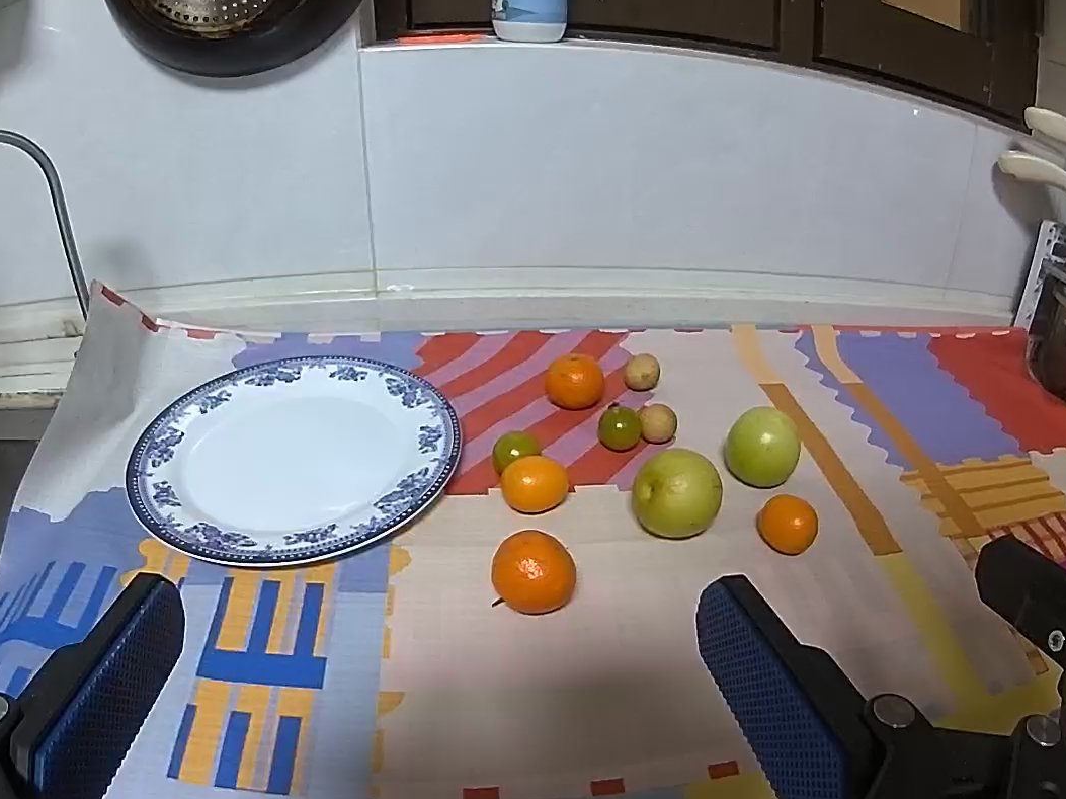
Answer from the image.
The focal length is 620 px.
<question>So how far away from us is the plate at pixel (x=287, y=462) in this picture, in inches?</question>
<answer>15.6 in from the camera.</answer>
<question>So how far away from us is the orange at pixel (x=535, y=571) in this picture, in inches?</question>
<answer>10.9 in from the camera.</answer>
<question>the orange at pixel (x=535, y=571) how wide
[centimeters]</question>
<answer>It measures about 4.0 cm.</answer>
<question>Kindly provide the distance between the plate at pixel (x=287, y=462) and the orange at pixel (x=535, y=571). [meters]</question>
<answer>0.192 m</answer>
